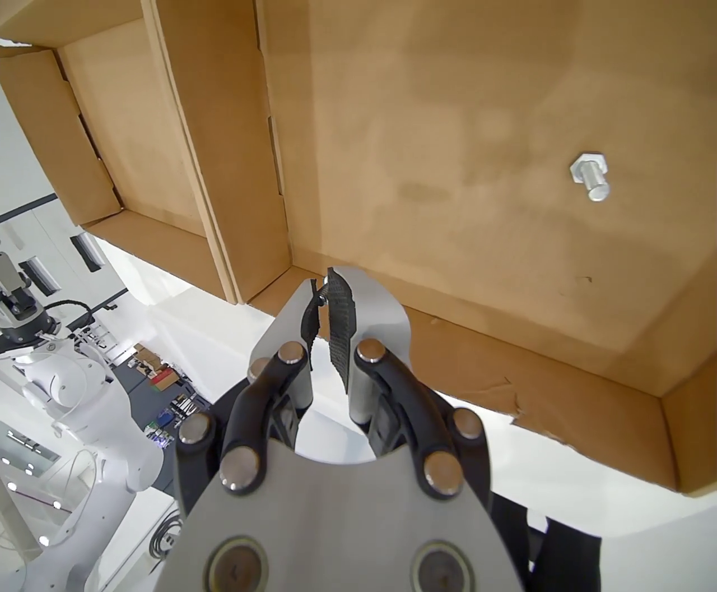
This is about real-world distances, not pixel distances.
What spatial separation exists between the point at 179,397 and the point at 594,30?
5.974m

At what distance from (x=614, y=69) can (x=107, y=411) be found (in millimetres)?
738

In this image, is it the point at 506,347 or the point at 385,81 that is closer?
the point at 385,81

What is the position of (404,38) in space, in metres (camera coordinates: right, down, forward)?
(0.030, -0.125, 0.125)

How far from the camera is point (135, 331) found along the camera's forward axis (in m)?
4.604

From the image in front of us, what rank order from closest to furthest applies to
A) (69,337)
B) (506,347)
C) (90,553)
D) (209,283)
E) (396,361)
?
1. (396,361)
2. (506,347)
3. (209,283)
4. (69,337)
5. (90,553)

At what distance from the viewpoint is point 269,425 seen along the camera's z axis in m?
0.069

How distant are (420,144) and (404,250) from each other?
7.2 cm

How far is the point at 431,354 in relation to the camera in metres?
0.190

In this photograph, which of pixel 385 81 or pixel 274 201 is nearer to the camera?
pixel 385 81

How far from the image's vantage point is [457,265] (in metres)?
0.182

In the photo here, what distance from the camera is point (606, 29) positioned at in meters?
0.088

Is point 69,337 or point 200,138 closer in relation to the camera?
point 200,138

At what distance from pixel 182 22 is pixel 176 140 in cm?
15.5

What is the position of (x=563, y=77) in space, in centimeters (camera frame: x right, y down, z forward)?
(9.6, -9.3, 10.4)

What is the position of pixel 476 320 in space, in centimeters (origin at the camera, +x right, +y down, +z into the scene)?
(9.9, 2.2, 19.9)

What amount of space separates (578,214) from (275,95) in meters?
0.196

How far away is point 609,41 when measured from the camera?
0.295ft

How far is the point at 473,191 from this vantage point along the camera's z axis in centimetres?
15.1

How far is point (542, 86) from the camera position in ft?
0.360

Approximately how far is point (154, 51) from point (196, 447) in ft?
0.579

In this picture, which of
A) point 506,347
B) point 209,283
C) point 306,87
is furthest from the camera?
point 209,283

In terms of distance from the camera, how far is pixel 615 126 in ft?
0.343
